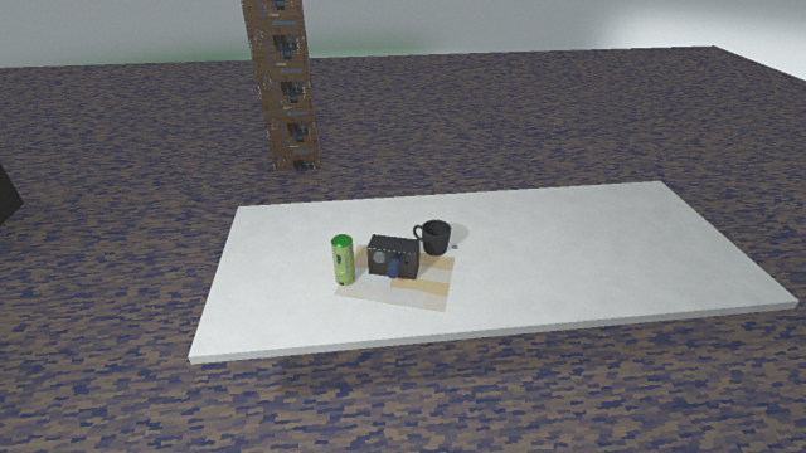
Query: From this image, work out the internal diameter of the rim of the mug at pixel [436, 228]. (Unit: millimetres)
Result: About 74 mm
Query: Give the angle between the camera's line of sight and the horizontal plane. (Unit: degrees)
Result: About 36°
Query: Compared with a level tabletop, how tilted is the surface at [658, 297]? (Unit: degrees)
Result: About 0°
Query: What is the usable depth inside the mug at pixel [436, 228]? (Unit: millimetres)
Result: About 70 mm
